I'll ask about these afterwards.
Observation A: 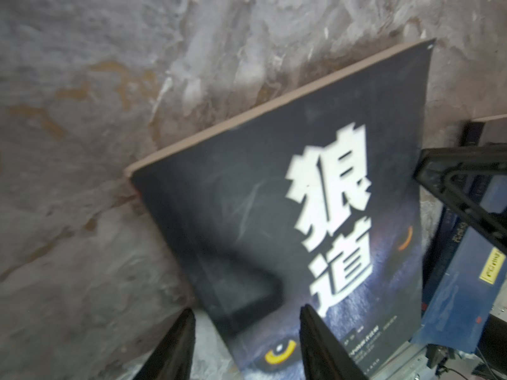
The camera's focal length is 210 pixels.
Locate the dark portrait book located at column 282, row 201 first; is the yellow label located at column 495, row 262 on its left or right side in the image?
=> right
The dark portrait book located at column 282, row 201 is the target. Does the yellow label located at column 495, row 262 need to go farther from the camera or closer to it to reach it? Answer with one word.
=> closer
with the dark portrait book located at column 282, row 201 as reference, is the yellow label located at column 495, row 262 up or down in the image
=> down
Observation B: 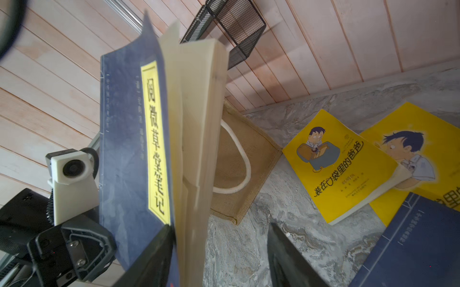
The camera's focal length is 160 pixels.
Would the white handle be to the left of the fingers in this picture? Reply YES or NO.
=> NO
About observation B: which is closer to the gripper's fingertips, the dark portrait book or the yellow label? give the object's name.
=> yellow label
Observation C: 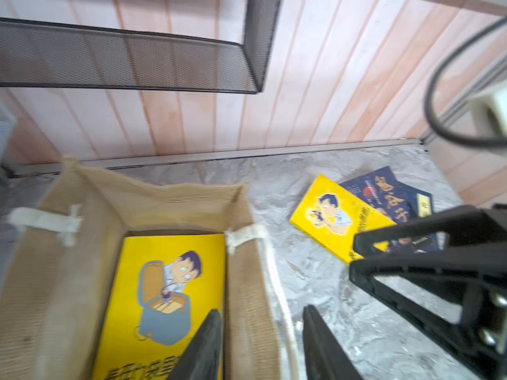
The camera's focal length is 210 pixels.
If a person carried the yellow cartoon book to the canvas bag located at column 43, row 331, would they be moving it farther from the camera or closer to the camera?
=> closer
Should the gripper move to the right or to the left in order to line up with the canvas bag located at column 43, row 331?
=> left
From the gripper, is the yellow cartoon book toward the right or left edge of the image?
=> right
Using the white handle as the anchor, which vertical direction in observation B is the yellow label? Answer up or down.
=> down
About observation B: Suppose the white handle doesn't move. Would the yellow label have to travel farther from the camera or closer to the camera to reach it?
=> farther
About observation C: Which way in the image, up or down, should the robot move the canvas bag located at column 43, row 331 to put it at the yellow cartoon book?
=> up
